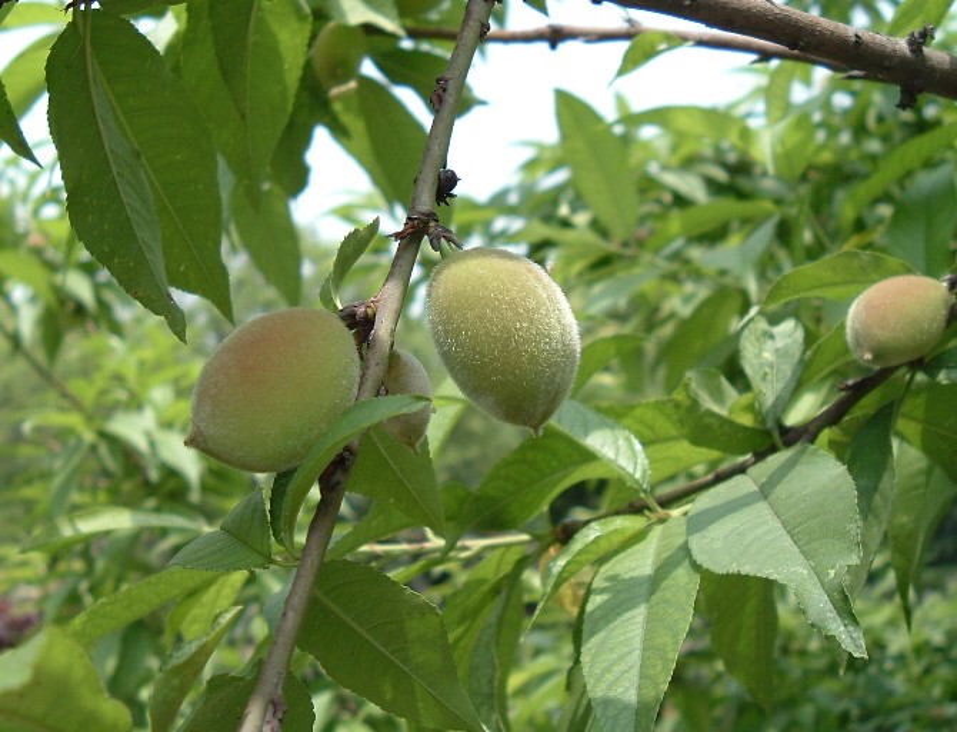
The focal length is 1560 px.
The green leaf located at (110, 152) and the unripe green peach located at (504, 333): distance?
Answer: 9.8 centimetres
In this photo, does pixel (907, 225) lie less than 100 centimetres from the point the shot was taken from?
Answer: Yes
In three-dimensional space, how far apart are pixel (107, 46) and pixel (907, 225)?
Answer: 26.1 centimetres
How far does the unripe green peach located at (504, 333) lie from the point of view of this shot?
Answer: 34.0 centimetres
